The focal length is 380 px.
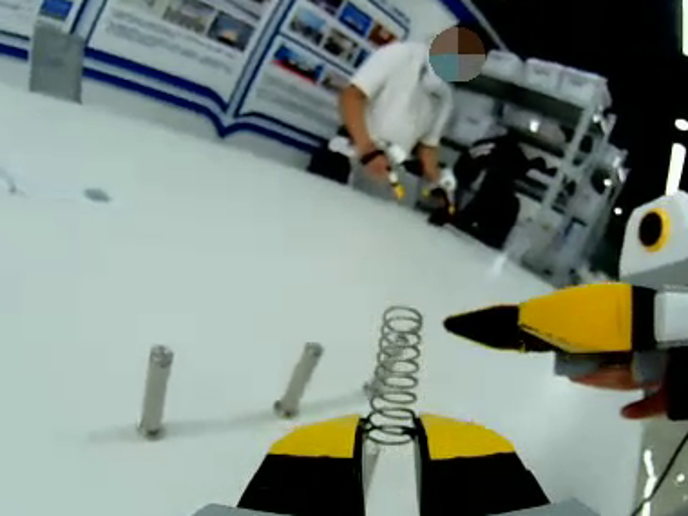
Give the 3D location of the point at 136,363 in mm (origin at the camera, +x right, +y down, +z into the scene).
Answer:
(-138, 70, 221)

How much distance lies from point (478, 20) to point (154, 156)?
337.5 cm

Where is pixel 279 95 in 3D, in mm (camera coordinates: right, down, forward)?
(-433, -1045, 2303)

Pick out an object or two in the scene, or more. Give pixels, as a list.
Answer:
- spring [397,370]

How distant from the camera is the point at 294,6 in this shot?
1.978 meters

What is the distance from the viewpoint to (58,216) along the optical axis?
314 millimetres

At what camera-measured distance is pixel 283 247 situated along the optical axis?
1.783 feet

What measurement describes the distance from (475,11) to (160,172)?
3.377 metres

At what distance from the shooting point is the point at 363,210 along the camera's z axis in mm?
1112

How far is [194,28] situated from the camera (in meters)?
1.733

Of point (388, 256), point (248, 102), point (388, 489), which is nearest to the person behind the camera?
point (388, 489)

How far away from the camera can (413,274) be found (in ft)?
2.357

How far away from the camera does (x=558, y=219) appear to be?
2.820m

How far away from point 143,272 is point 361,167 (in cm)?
127.4

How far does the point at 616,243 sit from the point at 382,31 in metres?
4.458

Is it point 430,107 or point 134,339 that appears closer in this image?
point 134,339

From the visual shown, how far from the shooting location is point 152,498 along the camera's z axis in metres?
0.142

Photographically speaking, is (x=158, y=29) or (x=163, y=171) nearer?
(x=163, y=171)
